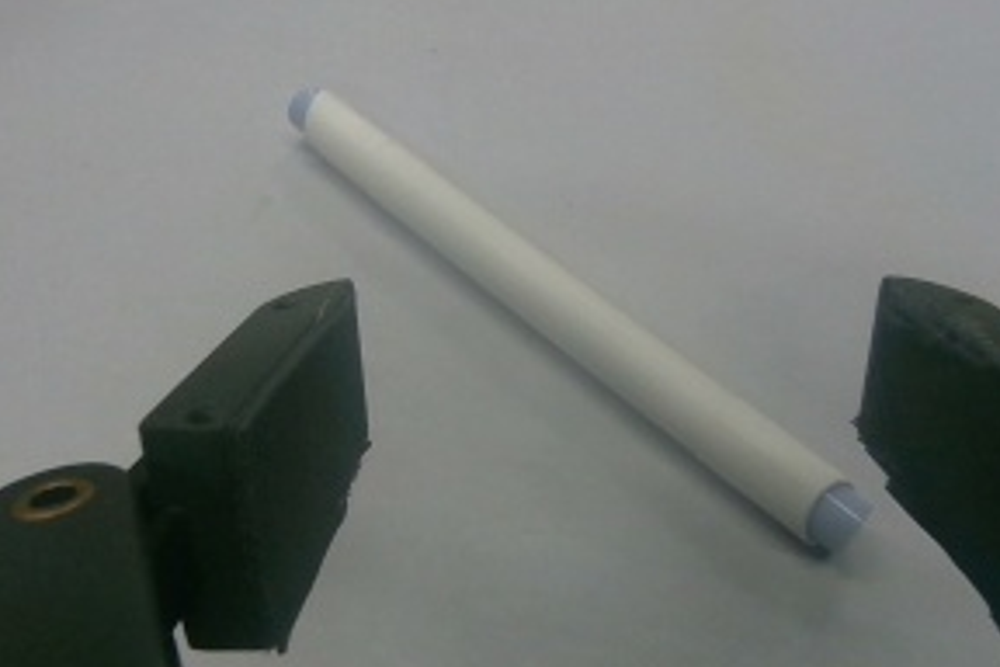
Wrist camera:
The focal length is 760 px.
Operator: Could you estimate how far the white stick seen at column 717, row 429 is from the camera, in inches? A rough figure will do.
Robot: 5 inches
